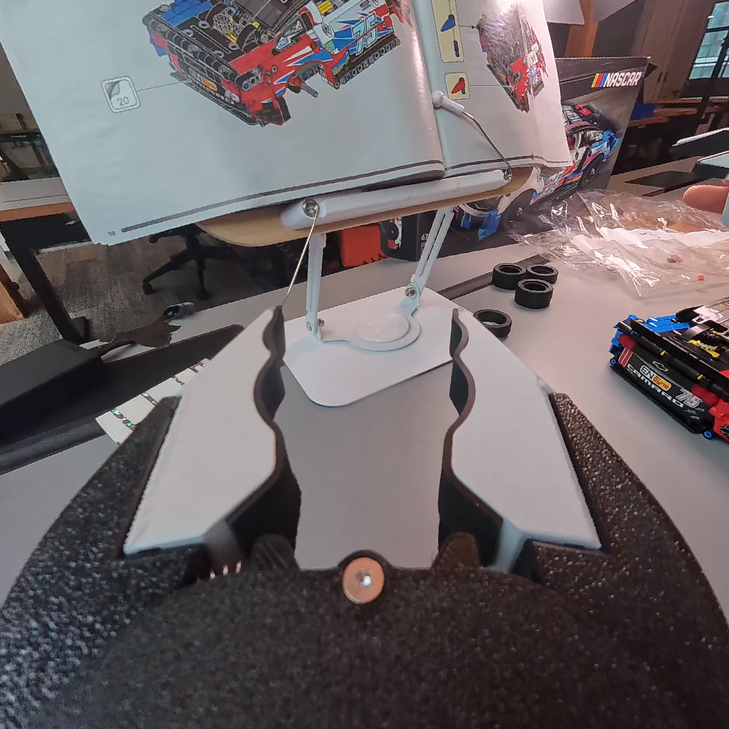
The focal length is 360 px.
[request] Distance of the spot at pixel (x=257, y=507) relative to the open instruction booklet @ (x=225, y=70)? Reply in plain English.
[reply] The real-world distance between the open instruction booklet @ (x=225, y=70) and the spot at pixel (x=257, y=507) is approximately 25.1 cm.
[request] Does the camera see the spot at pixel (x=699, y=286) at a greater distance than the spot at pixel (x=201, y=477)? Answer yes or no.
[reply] yes
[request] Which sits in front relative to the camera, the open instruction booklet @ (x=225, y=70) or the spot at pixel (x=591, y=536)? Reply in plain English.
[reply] Checking the open instruction booklet @ (x=225, y=70) against the spot at pixel (x=591, y=536), the one with less depth is the spot at pixel (x=591, y=536).
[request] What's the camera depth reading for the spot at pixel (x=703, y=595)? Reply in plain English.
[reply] The spot at pixel (x=703, y=595) sits 5.4 cm from the camera.
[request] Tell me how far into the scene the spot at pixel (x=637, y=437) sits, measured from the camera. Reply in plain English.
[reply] The z-distance from the camera to the spot at pixel (x=637, y=437) is 27.7 cm.
